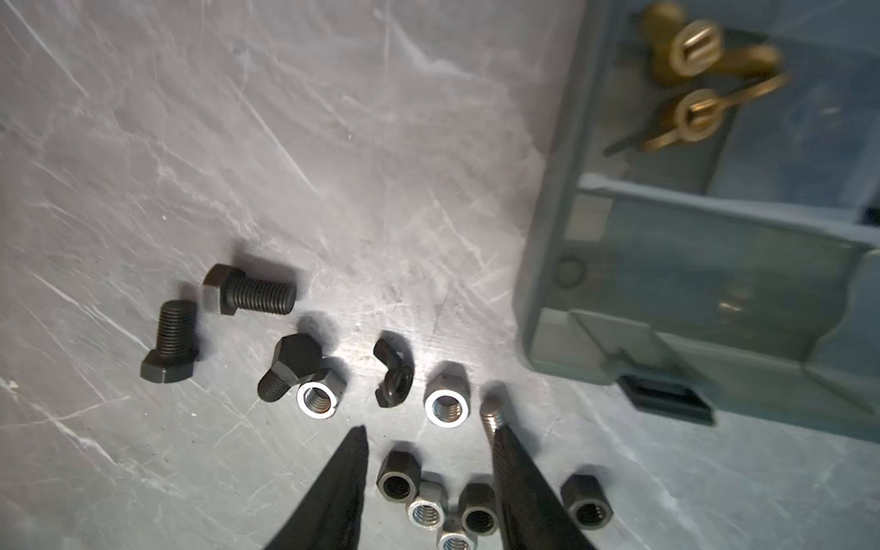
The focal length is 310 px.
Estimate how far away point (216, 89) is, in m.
0.150
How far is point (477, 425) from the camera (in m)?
0.184
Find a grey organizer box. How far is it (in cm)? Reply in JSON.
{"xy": [698, 285], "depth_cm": 14.8}
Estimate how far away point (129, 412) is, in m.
0.210
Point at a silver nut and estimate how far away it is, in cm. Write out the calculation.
Position in the image: (426, 512)
Endpoints: (414, 498), (445, 514)
Size in pixels = sqrt((445 - 414)^2 + (514 - 498)^2) = 35 px
Physical size: about 2.1 cm
Distance from the camera = focal length * physical size / size in pixels = 310 * 2.1 / 35 = 18.6 cm
